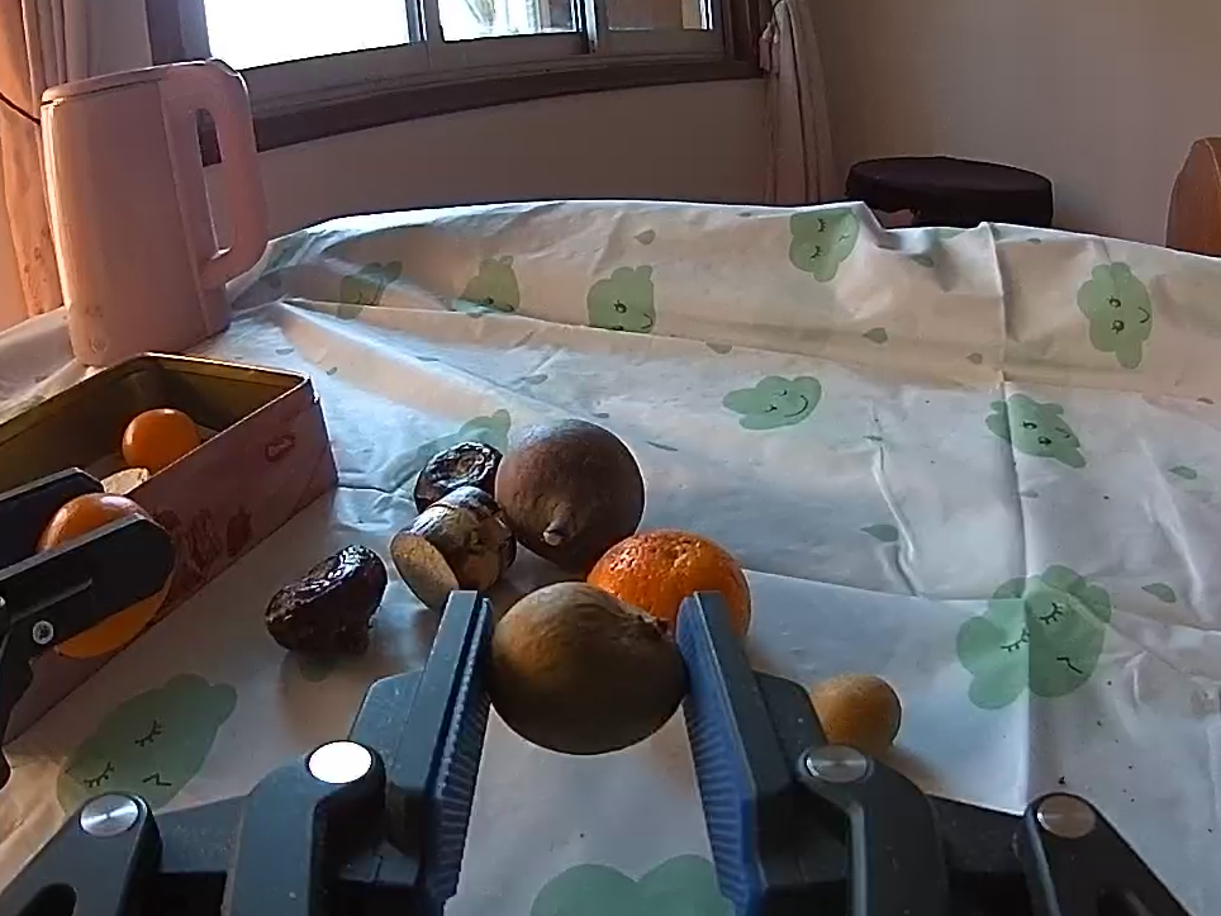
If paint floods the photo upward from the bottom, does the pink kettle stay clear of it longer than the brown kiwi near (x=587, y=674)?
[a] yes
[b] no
a
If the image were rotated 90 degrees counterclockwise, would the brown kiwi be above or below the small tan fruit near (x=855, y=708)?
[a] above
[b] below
b
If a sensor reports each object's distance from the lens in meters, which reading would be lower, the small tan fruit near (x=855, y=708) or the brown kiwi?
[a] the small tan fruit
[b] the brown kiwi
b
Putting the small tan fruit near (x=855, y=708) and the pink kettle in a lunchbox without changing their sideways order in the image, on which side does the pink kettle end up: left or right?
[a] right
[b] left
b
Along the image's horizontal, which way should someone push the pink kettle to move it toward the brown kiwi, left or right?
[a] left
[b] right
b
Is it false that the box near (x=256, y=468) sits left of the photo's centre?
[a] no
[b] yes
a
